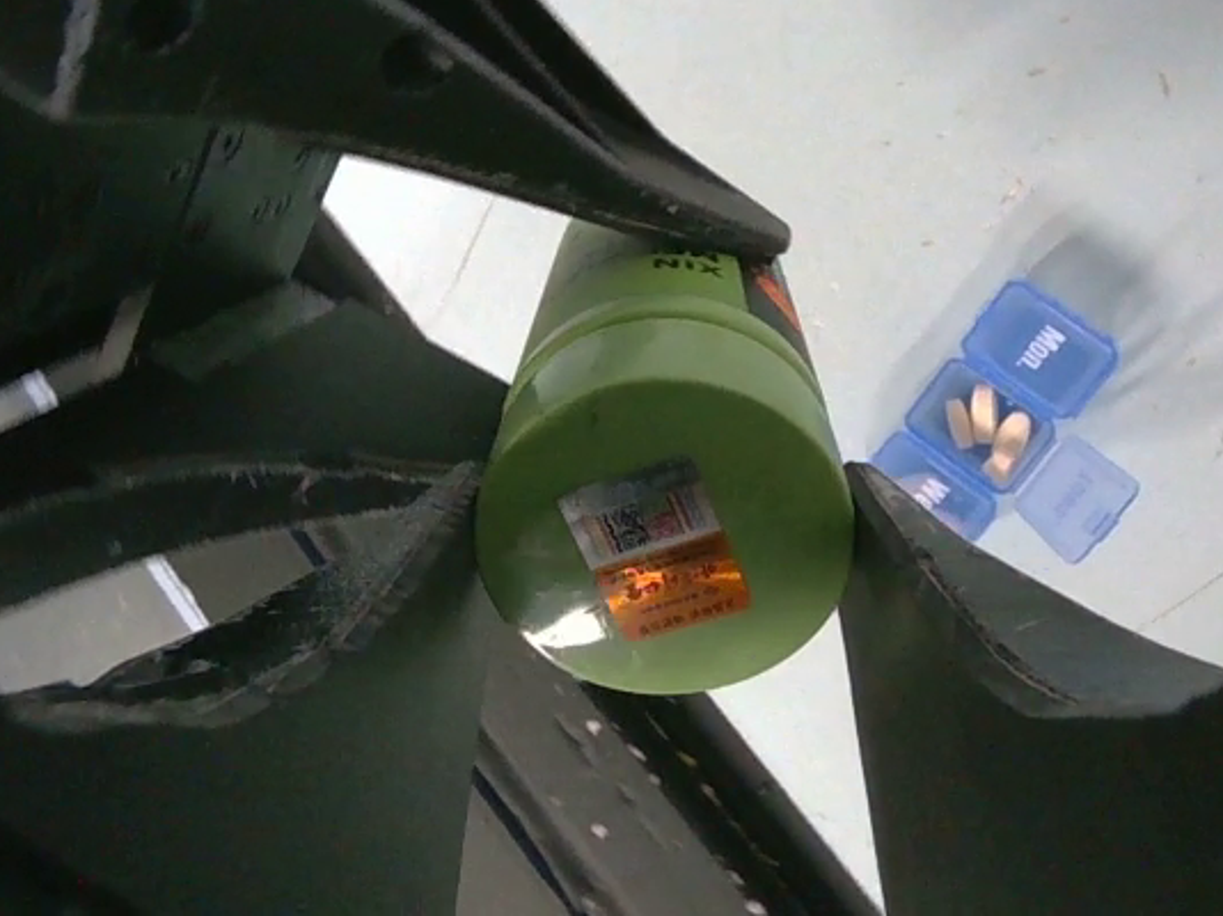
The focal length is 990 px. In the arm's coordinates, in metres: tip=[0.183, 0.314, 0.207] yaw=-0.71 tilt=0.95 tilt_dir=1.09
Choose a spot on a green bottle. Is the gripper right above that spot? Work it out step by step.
Green bottle: pixel (660, 509)
Spot straight below the gripper: (845, 437)
Error right in the picture ≈ 0.007 m (measured in the arm's xy plane; from this camera angle, the point appears left of the landing spot)
Error up in the picture ≈ -0.001 m
Picture right, in the arm's axes = (cos(yaw), sin(yaw)) = (cos(-0.71), sin(-0.71)) = (0.758, -0.652)
Picture up, in the arm's axes = (-sin(yaw), cos(yaw)) = (0.652, 0.758)
Move = error right × picture right + error up × picture up = 0.007 × (0.758, -0.652) + (-0.001) × (0.652, 0.758) = (0.005, -0.005) m
Target = tip + move = (0.183, 0.314) + (0.005, -0.005) = (0.188, 0.309) m
Length of the move = √(0.005² + (-0.005)²) = 0.007 m
Lined up (within 0.02 m)? 0.007 < 0.02, so yes
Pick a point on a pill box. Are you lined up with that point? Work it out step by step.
Pill box: pixel (1038, 356)
Spot straight below the gripper: (845, 437)
Error right in the picture ≈ 0.061 m
Error up in the picture ≈ 0.026 m
Picture right, in the arm's axes = (cos(yaw), sin(yaw)) = (cos(-0.71), sin(-0.71)) = (0.758, -0.652)
Picture up, in the arm's axes = (-sin(yaw), cos(yaw)) = (0.652, 0.758)
Move = error right × picture right + error up × picture up = 0.061 × (0.758, -0.652) + 0.026 × (0.652, 0.758) = (0.063, -0.020) m
Target = tip + move = (0.183, 0.314) + (0.063, -0.020) = (0.246, 0.294) m
Length of the move = √(0.063² + (-0.020)²) = 0.066 m
Lined up (within 0.02 m)? 0.066 ≥ 0.02, so no
